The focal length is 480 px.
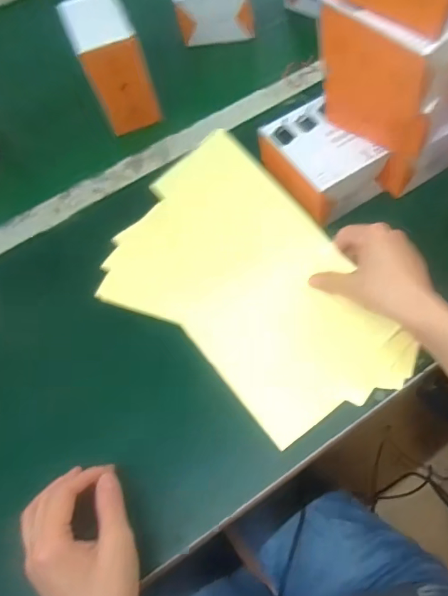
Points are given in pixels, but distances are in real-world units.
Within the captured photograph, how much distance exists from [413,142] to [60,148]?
1.853 feet

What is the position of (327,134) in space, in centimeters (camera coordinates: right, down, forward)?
(12.0, -17.3, 53.9)

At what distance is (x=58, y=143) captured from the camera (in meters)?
0.836

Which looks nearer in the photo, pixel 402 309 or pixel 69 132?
pixel 402 309

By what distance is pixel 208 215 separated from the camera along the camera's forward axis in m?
0.610

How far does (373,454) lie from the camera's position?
3.383 feet

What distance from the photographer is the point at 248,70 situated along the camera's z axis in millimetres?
782

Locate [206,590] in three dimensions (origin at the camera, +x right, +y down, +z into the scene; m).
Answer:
(-0.018, 0.369, 0.572)

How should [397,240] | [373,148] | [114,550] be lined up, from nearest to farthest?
1. [114,550]
2. [397,240]
3. [373,148]

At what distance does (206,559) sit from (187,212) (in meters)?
0.447

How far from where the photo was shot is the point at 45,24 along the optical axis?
79.0cm

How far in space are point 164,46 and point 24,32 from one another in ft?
0.622

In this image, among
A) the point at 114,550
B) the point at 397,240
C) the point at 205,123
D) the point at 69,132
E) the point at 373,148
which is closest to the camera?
the point at 114,550

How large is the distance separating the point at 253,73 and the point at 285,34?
7.2cm

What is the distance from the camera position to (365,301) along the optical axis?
1.471ft

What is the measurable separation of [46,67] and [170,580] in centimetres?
73.7

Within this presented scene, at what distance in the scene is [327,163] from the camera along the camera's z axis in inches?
20.32

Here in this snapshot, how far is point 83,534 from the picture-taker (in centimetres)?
39.4

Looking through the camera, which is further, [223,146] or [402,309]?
[223,146]

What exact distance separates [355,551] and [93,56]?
65.6cm

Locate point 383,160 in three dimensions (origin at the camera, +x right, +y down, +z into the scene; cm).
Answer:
(18.0, -14.6, 52.6)

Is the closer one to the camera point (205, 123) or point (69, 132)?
point (205, 123)

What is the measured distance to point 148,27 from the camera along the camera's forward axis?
0.741 m
